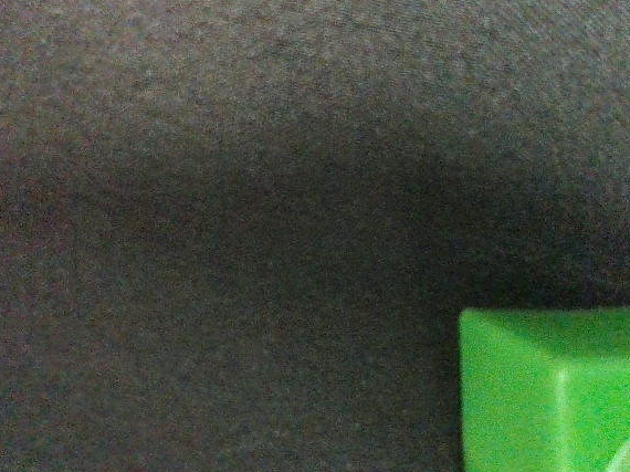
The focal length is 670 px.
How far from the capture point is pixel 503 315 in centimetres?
8.2

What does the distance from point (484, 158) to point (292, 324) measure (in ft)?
0.11

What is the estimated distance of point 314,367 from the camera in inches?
3.43

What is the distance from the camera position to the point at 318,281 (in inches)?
3.42

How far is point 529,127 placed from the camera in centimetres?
8.6

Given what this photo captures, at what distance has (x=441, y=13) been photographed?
0.09 meters

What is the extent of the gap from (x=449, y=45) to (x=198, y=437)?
0.06 meters

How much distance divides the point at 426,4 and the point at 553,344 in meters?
0.04

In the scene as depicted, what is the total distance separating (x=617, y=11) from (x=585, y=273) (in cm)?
3.4

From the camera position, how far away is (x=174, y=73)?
0.287ft

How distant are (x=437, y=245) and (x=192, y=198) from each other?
0.106 feet

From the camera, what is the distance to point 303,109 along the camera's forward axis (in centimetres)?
8.7

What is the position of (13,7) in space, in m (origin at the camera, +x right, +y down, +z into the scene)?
(-0.039, -0.030, 0.088)

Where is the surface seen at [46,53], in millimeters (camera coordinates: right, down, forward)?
(-35, -24, 88)

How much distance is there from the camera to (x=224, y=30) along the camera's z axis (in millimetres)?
87

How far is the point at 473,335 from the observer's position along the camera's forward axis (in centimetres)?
8.2

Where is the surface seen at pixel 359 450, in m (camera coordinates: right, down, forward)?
(0.006, 0.028, 0.087)

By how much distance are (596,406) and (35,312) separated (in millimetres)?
67
